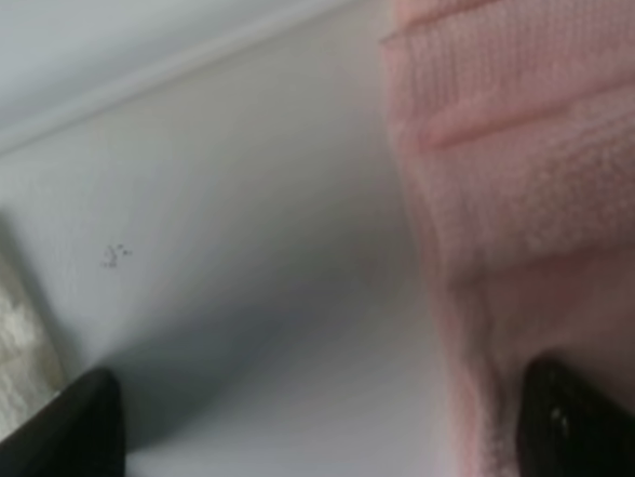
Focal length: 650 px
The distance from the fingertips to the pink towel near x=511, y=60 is 6.7 cm.
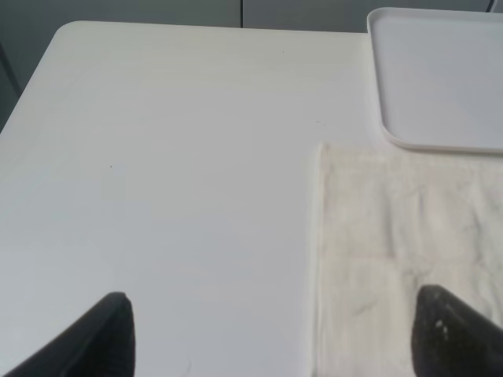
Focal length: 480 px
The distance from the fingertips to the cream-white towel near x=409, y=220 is 37.0 cm.
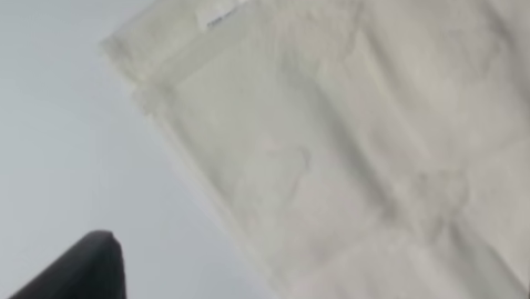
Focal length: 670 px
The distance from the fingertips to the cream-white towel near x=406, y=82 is 18.0 cm.
